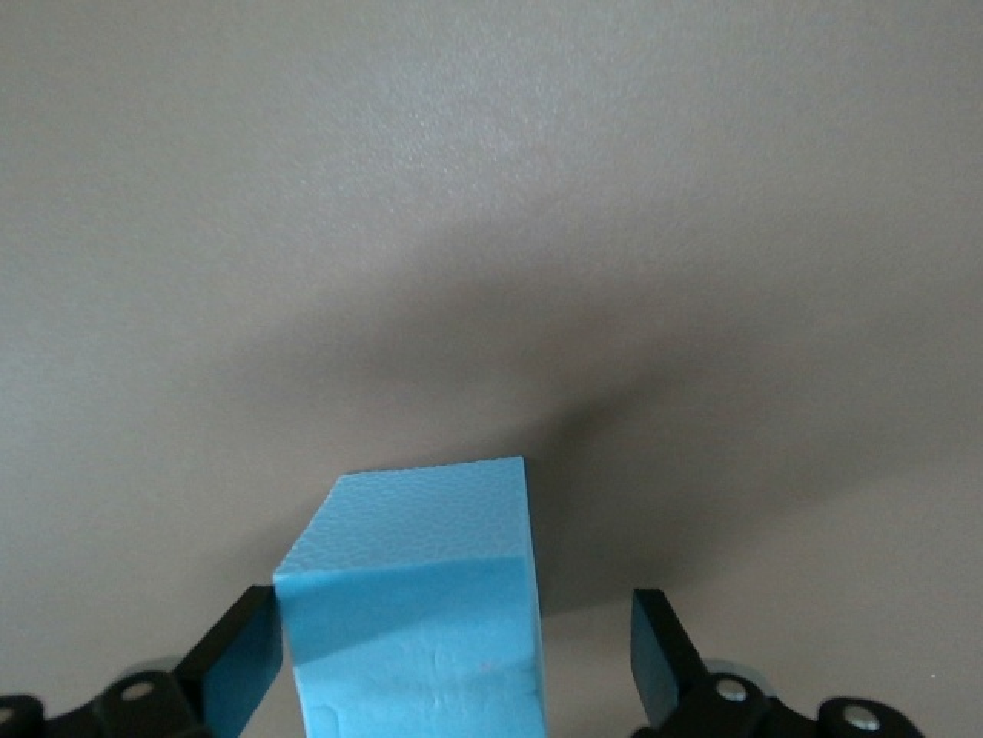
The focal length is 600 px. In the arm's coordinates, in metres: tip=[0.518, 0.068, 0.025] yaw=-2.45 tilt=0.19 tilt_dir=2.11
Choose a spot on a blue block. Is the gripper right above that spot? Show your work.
Blue block: at (407, 598)
Going straight down, the gripper lands at: (458, 600)
Error right in the picture: about -0.007 m
Error up in the picture: about 0.024 m
Picture right, in the arm's axes = (cos(yaw), sin(yaw)) = (cos(-2.45), sin(-2.45)) = (-0.770, -0.638)
Picture up, in the arm's axes = (-sin(yaw), cos(yaw)) = (0.638, -0.770)
Move = error right * picture right + error up * picture up = -0.007 * (-0.770, -0.638) + 0.024 * (0.638, -0.770) = (0.021, -0.014) m
Target = tip + move = (0.518, 0.068) + (0.021, -0.014) = (0.539, 0.054) m
Distance to move = sqrt(0.021^2 + (-0.014)^2) = 0.025 m
Lined up (within 0.02 m)? 0.025 >= 0.02, so no
